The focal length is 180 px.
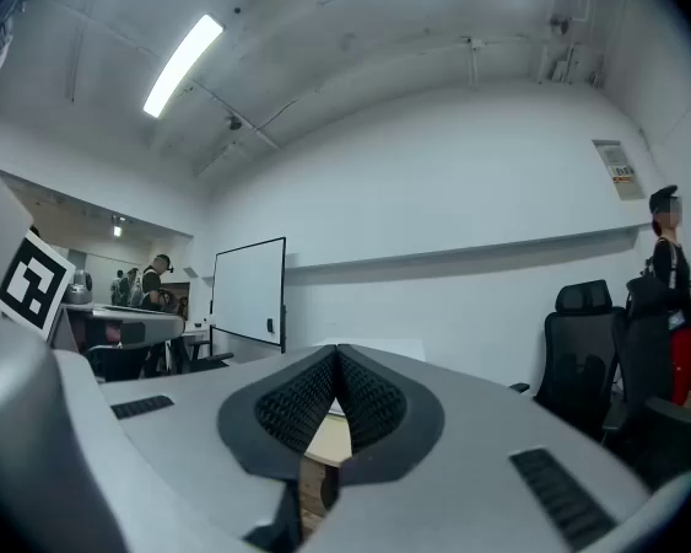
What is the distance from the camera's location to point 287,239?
171.4cm

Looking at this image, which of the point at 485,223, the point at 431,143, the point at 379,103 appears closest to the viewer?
the point at 485,223

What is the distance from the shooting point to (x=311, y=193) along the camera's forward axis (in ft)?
5.399

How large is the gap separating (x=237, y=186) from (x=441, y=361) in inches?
128.04

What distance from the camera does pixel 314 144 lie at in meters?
1.721

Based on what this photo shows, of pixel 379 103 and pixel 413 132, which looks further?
pixel 379 103

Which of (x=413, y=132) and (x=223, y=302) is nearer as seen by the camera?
(x=413, y=132)

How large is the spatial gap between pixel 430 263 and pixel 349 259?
0.586 meters

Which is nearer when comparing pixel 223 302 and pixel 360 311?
pixel 360 311

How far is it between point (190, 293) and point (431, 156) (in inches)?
152.26

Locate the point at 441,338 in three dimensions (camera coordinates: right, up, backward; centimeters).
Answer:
(63.6, -42.2, -114.4)

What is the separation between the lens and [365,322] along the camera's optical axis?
142.1cm

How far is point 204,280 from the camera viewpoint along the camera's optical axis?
2507mm

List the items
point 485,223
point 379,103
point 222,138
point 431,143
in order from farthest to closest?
point 222,138 > point 379,103 > point 431,143 > point 485,223

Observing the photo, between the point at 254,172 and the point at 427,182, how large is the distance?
2.289m

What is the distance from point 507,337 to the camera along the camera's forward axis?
0.939 meters

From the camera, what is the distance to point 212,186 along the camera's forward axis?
277.9cm

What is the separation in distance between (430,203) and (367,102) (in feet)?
4.327

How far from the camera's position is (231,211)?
7.680 feet

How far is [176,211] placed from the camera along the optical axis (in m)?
2.257

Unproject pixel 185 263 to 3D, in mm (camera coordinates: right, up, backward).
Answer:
(-2773, 168, -2625)

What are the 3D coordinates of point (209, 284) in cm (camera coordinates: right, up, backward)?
(-205.5, -15.6, -243.6)

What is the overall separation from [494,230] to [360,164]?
3.802 feet
